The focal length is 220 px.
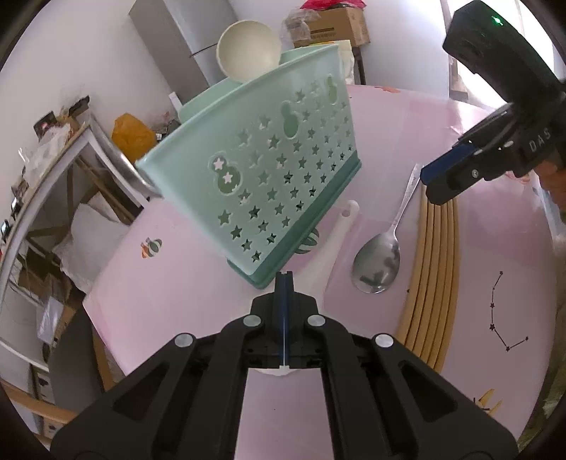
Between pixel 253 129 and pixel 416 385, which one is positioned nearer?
pixel 416 385

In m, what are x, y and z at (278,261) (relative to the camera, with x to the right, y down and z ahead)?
(-0.005, 0.030, 0.178)

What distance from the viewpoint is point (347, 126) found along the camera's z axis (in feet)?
0.62

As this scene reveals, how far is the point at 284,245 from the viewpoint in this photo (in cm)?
17.7

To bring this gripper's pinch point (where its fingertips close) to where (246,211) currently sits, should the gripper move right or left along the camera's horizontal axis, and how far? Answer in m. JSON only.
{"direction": "left", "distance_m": 0.024}

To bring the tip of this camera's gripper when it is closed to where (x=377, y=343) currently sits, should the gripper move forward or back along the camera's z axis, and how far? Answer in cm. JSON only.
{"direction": "back", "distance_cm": 6.8}

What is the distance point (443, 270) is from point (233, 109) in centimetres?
18.1

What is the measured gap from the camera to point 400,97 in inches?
12.47

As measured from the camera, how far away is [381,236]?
175mm

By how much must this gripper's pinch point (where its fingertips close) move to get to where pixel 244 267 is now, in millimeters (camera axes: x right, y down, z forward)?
(-29, -4, 25)

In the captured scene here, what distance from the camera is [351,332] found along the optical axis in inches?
5.40

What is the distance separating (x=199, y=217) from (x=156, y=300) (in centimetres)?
16.9

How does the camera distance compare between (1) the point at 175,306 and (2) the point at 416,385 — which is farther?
(1) the point at 175,306

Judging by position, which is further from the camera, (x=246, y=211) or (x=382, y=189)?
(x=382, y=189)

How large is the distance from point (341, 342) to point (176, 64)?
2.00 meters

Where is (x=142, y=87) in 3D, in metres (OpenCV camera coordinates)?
(-1.253, -1.214, 1.323)

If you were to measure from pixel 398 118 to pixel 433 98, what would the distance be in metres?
0.14

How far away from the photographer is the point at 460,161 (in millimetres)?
102

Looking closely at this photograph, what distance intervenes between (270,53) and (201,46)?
5.481 feet

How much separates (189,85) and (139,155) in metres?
0.74

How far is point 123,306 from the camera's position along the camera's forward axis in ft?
0.72

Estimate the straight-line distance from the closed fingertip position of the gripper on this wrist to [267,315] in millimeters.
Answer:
45

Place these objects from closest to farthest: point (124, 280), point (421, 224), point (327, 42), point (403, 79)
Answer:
point (421, 224)
point (124, 280)
point (327, 42)
point (403, 79)

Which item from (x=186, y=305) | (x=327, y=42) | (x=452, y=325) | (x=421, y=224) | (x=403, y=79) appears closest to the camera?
(x=452, y=325)

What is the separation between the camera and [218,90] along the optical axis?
0.462ft

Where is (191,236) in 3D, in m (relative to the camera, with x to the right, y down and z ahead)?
(-0.116, 0.014, 0.254)

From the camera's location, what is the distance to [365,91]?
1.201 ft
